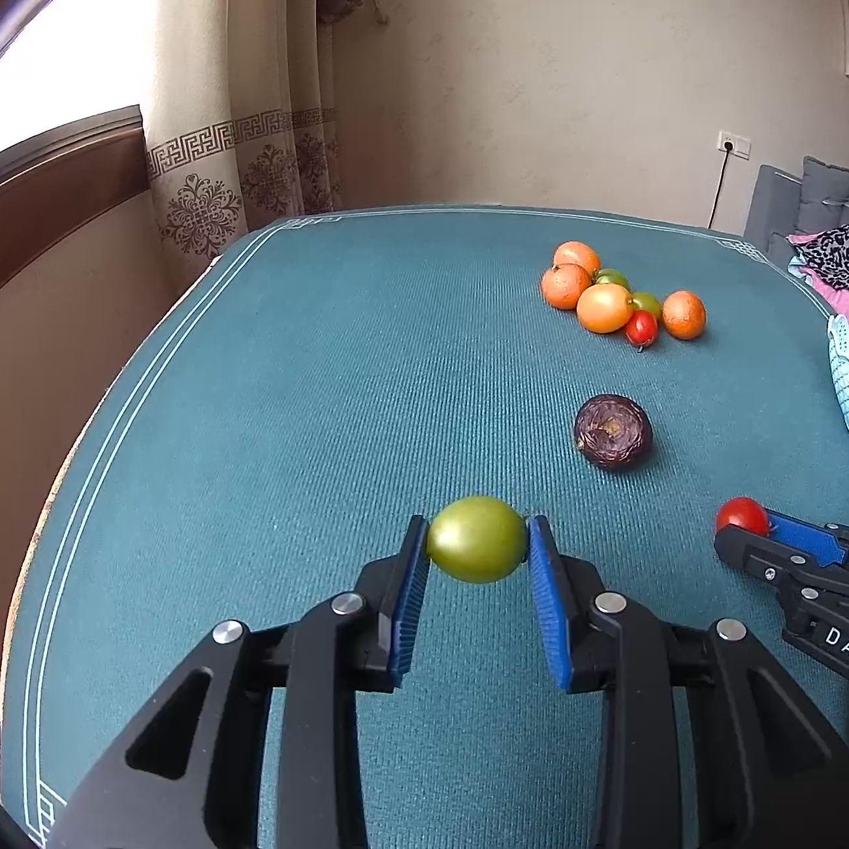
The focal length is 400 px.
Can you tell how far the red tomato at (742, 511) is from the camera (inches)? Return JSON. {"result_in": 6.3}
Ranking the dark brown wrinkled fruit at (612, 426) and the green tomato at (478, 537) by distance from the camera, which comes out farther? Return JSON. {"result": "dark brown wrinkled fruit"}
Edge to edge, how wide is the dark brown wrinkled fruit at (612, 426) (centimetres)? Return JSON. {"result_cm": 4.0}
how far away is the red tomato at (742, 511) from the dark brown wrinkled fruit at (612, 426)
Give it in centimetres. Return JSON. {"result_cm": 8.0}
